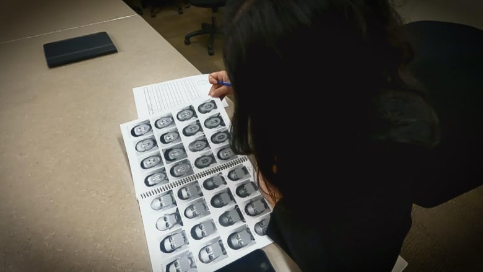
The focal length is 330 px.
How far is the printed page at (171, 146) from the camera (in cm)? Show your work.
Edge pixels: (126, 155), (229, 123)
Real span: about 23.0 cm
Span in pixels = sqrt((229 - 126)^2 + (155 - 123)^2) = 108 px
Distance from the camera = focal length * real span / span in pixels = 330 * 23.0 / 108 = 70.3 cm
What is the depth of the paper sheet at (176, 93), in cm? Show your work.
Edge pixels: (134, 103), (211, 86)
Real span: about 20.1 cm
Span in pixels = sqrt((211 - 134)^2 + (103 - 86)^2) = 79 px
Distance from the camera = focal length * real span / span in pixels = 330 * 20.1 / 79 = 84.0 cm
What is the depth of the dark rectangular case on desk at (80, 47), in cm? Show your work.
Edge pixels: (45, 56), (112, 40)
Real span: about 21.8 cm
Span in pixels = sqrt((112 - 45)^2 + (56 - 40)^2) = 69 px
Distance from the camera = focal length * real span / span in pixels = 330 * 21.8 / 69 = 104.3 cm
